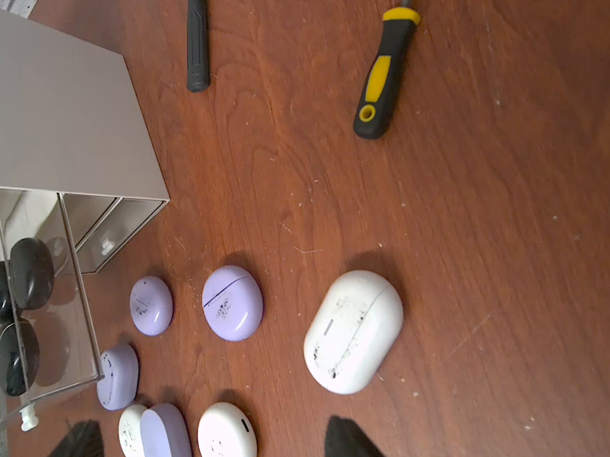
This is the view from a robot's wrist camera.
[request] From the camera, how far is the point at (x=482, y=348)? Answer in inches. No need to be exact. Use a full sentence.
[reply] Along the camera's viewing axis, the point at (x=482, y=348) is 8 in out.
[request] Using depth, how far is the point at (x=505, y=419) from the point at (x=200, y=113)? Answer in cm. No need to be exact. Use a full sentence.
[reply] The point at (x=505, y=419) and the point at (x=200, y=113) sit about 26 cm from each other.
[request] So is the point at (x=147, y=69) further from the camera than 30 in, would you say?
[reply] No.
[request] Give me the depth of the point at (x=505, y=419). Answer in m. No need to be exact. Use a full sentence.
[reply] From where the picture was taken, the point at (x=505, y=419) is about 0.19 m away.
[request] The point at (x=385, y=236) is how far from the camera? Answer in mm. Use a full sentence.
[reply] The z-distance from the camera to the point at (x=385, y=236) is 218 mm.
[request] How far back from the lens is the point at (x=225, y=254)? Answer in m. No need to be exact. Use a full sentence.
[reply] The camera sees the point at (x=225, y=254) at a depth of 0.28 m.
